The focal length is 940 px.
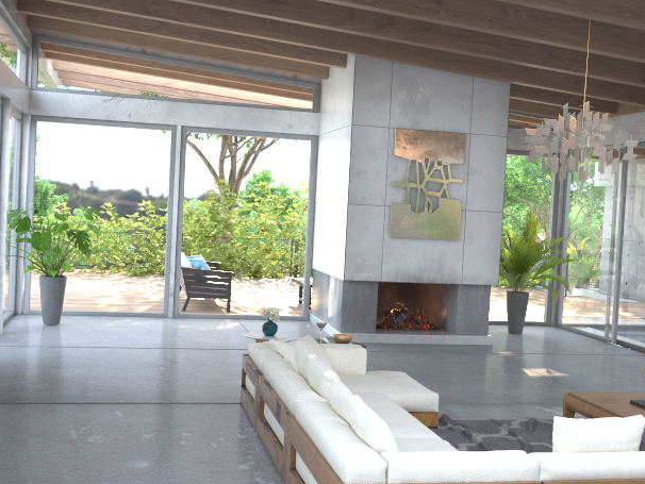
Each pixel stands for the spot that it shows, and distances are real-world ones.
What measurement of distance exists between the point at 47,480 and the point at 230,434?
5.11ft

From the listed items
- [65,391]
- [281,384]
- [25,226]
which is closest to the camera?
[281,384]

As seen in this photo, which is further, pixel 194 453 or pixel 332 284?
pixel 332 284

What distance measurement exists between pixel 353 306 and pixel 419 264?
3.23ft

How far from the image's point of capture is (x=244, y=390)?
25.2 feet

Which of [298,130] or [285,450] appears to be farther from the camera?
[298,130]

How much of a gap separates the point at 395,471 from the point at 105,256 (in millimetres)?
9519

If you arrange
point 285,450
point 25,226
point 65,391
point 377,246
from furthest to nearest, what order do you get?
point 25,226 → point 377,246 → point 65,391 → point 285,450

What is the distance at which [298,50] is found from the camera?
38.9 ft

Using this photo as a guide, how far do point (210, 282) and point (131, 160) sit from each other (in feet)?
6.61

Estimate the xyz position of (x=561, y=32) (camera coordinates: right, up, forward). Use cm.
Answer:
(227, 200, 889)

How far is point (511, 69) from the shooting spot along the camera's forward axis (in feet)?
37.0

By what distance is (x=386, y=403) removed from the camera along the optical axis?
6.53m

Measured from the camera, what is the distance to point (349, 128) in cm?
1166

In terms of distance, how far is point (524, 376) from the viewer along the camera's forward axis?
9793 millimetres

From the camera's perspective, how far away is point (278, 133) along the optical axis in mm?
13507

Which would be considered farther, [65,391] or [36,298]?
[36,298]

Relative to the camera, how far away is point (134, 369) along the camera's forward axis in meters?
9.17

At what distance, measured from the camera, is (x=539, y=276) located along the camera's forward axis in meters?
13.4

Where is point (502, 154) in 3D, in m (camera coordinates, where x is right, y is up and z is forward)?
(2.30, 1.11, 11.96)

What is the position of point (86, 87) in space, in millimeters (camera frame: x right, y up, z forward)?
(-3189, 2092, 13007)

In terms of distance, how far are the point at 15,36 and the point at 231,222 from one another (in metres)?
3.78

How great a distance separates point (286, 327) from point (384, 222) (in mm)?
2221
